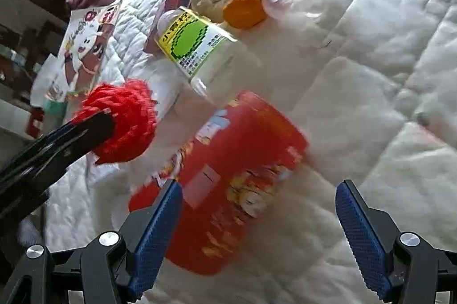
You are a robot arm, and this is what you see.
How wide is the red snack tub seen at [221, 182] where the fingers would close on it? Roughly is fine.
0.06 m

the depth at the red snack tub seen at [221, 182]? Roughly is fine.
0.14 m

